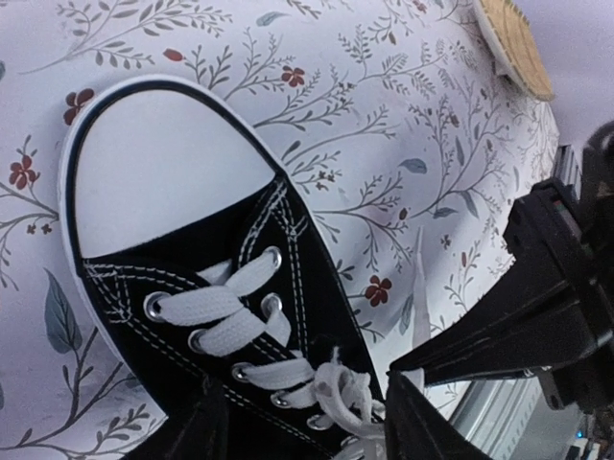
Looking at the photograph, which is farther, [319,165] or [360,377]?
[319,165]

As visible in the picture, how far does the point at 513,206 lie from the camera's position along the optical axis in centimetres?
12.3

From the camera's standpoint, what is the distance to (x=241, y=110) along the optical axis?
5.63 inches

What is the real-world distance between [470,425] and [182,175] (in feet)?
0.916

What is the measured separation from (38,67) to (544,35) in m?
0.615

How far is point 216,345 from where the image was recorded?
87mm

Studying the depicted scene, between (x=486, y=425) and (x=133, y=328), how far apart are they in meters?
0.296

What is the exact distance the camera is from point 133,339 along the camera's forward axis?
83mm

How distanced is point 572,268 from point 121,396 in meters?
0.180

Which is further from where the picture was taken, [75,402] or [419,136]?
[419,136]

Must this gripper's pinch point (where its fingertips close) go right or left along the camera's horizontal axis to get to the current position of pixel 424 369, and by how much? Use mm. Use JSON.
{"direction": "right", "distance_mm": 46}

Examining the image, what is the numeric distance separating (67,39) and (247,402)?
16.6 centimetres

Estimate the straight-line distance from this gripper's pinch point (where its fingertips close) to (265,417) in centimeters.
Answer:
2.3

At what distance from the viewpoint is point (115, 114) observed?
8.0cm

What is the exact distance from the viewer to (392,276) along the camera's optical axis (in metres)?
0.178

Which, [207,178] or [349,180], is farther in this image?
[349,180]

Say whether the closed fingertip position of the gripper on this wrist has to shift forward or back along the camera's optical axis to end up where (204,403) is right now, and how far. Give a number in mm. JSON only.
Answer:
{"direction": "back", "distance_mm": 17}

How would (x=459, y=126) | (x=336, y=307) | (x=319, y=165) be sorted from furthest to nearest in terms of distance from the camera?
(x=459, y=126), (x=319, y=165), (x=336, y=307)

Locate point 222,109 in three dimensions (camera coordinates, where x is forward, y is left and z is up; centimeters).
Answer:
(10.3, 2.8, 3.9)

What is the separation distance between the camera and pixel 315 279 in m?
0.122

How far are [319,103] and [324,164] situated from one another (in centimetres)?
3.4

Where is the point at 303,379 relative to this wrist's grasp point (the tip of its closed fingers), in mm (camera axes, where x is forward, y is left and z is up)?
(2, 1, 3)

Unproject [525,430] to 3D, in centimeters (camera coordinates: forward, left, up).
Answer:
(26.8, -25.6, -23.8)

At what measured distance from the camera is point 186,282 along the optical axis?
0.084m

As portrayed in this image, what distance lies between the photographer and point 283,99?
155mm

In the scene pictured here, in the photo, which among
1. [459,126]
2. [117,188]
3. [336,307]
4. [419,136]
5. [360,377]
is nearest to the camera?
[117,188]

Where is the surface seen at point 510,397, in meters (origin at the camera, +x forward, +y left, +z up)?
(0.247, -0.202, -0.169)
